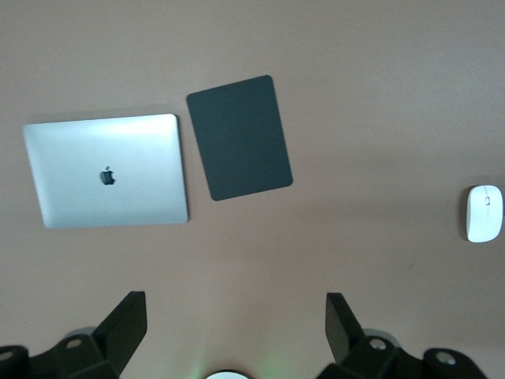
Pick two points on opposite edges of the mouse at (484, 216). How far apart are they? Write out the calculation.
Actual size: about 11.2 cm
Opposite edges: (484, 185), (484, 242)
Size in pixels = 242 - 185 = 57 px
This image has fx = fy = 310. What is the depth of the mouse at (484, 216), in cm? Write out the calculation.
Depth = focal length * actual size / size in pixels = 310 * 11.2 / 57 = 60.9 cm
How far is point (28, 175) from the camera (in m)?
0.614
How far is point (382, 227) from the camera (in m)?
0.602
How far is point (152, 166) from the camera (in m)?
0.590
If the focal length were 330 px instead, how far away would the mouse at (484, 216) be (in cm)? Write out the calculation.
Depth = focal length * actual size / size in pixels = 330 * 11.2 / 57 = 64.8 cm
